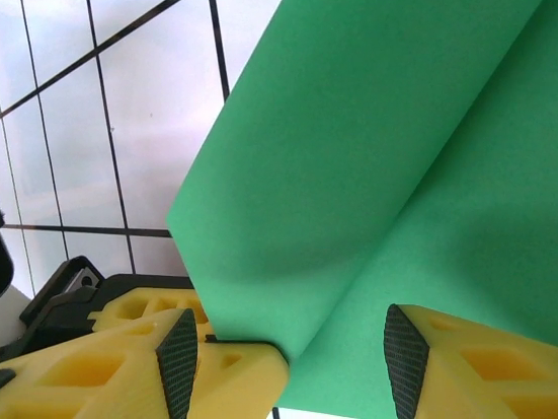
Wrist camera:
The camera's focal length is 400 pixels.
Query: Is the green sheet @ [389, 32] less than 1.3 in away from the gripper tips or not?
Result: no
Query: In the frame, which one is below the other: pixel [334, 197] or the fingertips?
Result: the fingertips
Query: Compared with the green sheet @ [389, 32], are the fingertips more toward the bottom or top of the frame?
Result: bottom
